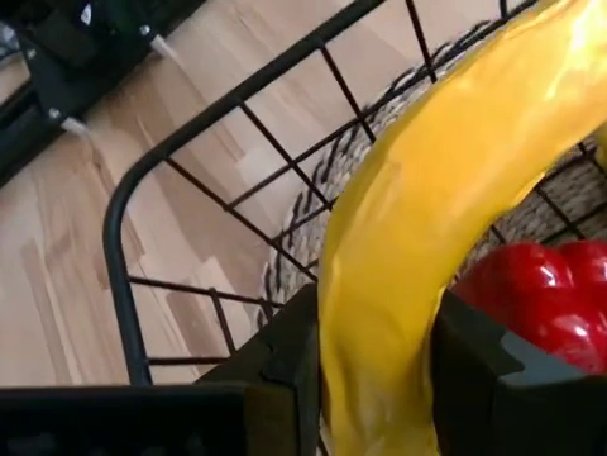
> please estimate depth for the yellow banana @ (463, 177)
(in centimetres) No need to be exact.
Around 7 cm.
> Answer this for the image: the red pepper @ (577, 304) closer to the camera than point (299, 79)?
Yes.
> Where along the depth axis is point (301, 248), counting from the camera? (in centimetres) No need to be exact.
Around 24 cm.
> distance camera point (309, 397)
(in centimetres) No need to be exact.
Around 7 cm.
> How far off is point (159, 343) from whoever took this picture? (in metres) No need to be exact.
Around 0.27 m.
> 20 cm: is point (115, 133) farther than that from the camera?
Yes.
